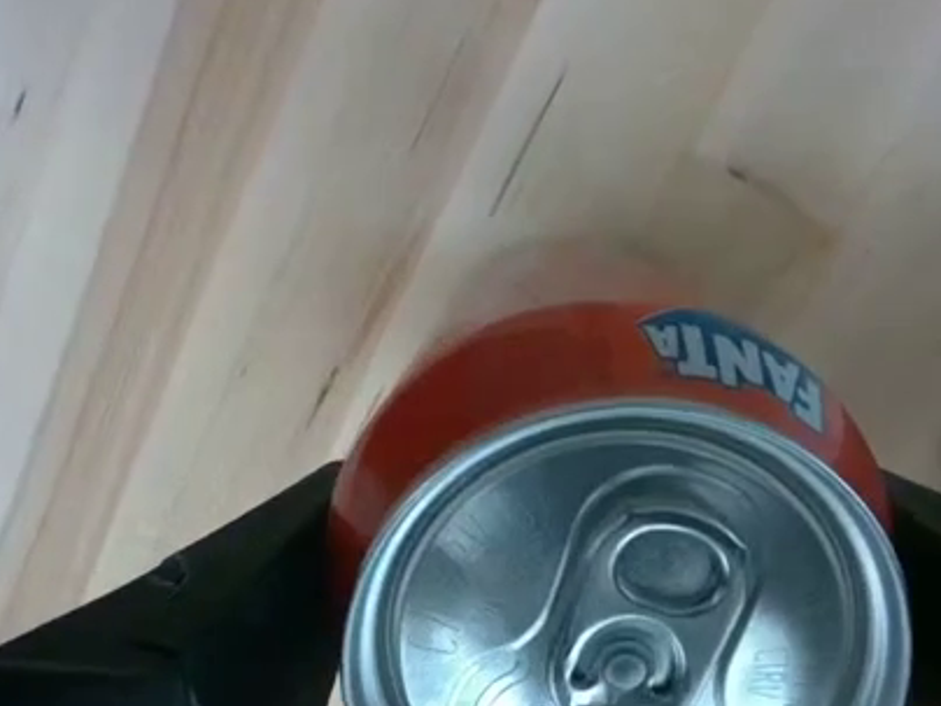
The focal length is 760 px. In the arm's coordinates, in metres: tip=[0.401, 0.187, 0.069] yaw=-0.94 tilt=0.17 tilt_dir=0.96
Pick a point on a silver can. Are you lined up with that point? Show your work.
Silver can: pixel (630, 609)
Spot straight below the gripper: (612, 502)
Error right in the picture ≈ 0.000 m
Error up in the picture ≈ 0.004 m
Picture right, in the arm's axes = (cos(yaw), sin(yaw)) = (cos(-0.94), sin(-0.94)) = (0.590, -0.808)
Picture up, in the arm's axes = (-sin(yaw), cos(yaw)) = (0.808, 0.590)
Move = error right × picture right + error up × picture up = 0.000 × (0.590, -0.808) + 0.004 × (0.808, 0.590) = (0.003, 0.002) m
New position = tip + move = (0.401, 0.187) + (0.003, 0.002) = (0.404, 0.189) m
Length of the move = √(0.003² + 0.002²) = 0.004 m
Lined up (within 0.02 m)? 0.004 < 0.02, so yes
